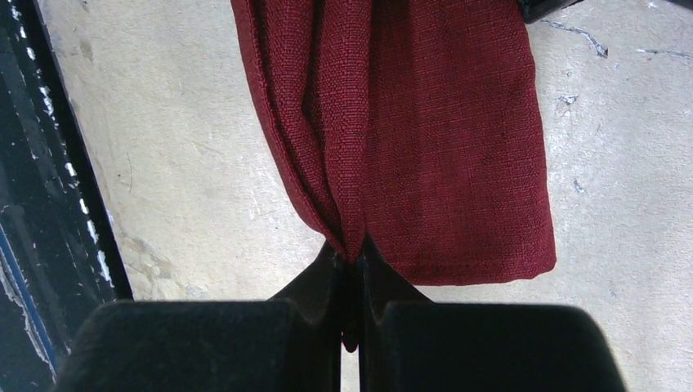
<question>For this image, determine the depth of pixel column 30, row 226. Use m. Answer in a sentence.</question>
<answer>The range from the camera to pixel column 30, row 226 is 0.199 m.</answer>
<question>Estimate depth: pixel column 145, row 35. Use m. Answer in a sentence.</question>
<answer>The distance from the camera to pixel column 145, row 35 is 0.161 m.</answer>
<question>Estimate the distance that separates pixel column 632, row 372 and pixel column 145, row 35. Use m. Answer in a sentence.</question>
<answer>The 3D distance between pixel column 632, row 372 and pixel column 145, row 35 comes to 0.282 m.</answer>
